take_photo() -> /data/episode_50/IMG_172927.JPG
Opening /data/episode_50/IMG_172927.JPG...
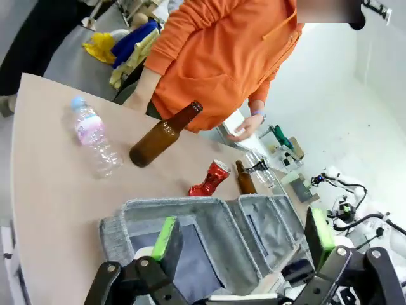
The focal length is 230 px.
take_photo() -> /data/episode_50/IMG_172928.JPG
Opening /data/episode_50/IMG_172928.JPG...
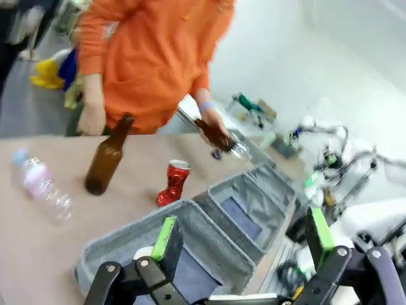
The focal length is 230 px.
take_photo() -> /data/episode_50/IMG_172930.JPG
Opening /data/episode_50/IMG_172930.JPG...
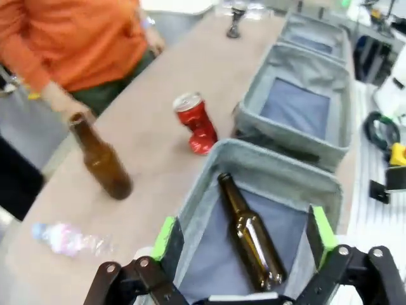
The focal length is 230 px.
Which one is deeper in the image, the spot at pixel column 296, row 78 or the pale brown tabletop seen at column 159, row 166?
The spot at pixel column 296, row 78.
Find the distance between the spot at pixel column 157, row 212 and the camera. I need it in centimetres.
Approximately 39.2 centimeters.
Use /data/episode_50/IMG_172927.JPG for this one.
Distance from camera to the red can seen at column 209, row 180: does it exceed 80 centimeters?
No.
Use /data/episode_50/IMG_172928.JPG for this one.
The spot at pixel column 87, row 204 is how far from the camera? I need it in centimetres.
Approximately 42.6 centimeters.
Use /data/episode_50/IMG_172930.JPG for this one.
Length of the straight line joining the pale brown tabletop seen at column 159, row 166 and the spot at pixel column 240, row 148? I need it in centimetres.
Approximately 16.9 centimeters.
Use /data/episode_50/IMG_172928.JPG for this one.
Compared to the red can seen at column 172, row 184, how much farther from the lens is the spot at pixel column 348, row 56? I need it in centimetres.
Approximately 217.8 centimeters.
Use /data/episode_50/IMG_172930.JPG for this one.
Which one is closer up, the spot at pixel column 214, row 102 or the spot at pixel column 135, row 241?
The spot at pixel column 135, row 241.
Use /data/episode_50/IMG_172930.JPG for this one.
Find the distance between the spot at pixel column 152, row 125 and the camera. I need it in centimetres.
Approximately 50.6 centimeters.
